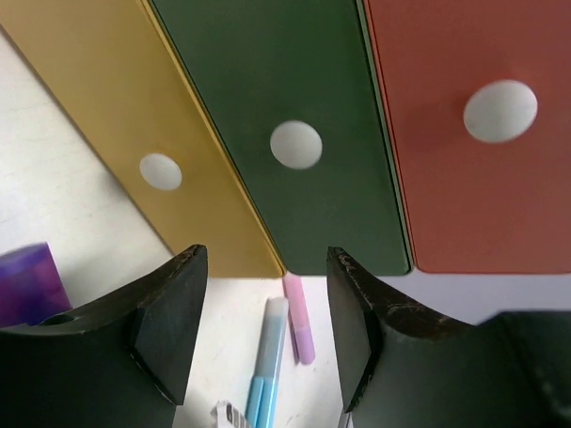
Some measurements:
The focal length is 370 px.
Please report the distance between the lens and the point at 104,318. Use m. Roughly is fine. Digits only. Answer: 0.07
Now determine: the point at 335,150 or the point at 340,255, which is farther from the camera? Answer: point at 335,150
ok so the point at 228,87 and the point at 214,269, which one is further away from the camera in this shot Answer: point at 214,269
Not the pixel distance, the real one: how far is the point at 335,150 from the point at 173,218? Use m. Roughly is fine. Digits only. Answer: 0.11
